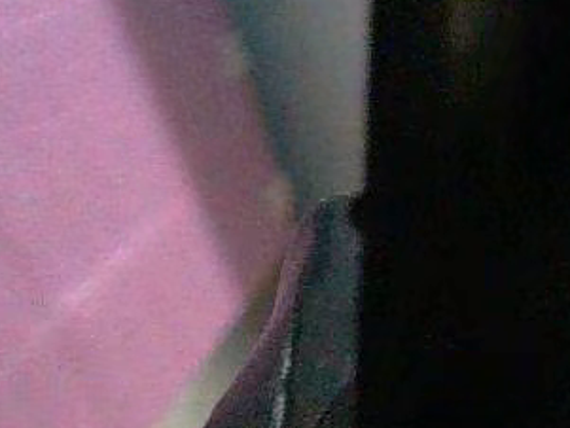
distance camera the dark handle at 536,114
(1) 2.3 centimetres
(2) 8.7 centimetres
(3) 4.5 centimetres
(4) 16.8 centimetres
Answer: (3)
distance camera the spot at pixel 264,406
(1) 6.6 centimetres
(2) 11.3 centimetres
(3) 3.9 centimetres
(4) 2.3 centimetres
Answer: (1)
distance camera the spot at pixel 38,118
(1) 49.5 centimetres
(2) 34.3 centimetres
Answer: (1)
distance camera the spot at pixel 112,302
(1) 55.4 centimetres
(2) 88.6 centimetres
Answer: (1)
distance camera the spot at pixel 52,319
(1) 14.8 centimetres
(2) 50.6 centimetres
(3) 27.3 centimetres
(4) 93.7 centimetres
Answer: (2)
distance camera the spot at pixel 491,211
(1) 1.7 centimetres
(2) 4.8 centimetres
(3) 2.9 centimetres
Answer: (2)
